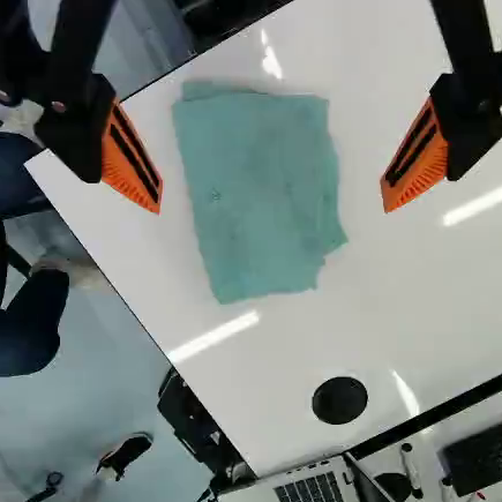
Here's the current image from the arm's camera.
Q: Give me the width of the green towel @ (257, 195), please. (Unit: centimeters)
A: Around 18.4 cm, I'd say.
